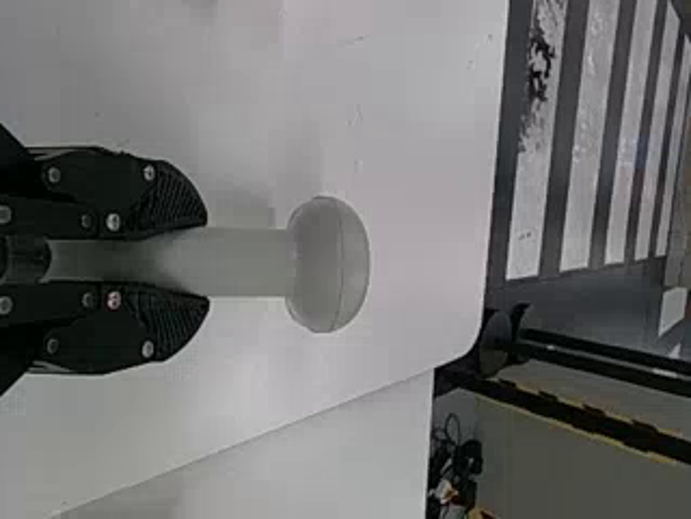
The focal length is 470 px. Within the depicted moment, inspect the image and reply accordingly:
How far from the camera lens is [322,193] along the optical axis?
0.32 m

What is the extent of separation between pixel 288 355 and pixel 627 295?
4599mm

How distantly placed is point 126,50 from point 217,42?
0.164 feet

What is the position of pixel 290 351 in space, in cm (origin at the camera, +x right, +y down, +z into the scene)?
(-3.7, 6.1, 31.5)

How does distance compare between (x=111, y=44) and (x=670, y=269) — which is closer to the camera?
(x=111, y=44)

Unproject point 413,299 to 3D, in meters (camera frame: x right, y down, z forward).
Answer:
(0.059, 0.035, 0.411)

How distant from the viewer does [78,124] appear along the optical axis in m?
0.21

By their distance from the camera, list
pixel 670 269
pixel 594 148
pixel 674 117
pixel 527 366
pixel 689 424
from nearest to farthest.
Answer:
1. pixel 689 424
2. pixel 527 366
3. pixel 594 148
4. pixel 674 117
5. pixel 670 269

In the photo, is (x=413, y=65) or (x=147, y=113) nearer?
(x=147, y=113)

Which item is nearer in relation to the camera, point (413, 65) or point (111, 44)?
point (111, 44)

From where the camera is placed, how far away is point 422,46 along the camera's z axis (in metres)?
0.38

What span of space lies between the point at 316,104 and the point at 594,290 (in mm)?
3609

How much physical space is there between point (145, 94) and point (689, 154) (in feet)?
21.46

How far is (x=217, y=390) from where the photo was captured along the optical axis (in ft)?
0.91

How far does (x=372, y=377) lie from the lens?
0.38m

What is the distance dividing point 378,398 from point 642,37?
4.17 meters

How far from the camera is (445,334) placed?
1.498ft

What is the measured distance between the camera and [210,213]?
25.8 centimetres

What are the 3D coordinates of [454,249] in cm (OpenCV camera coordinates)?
(10.5, -0.9, 45.0)

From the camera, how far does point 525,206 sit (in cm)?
233.6

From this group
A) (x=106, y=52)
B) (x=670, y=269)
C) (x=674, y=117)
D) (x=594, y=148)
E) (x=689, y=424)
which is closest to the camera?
(x=106, y=52)

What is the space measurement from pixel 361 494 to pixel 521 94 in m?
2.13

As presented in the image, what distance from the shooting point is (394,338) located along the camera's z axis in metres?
0.40
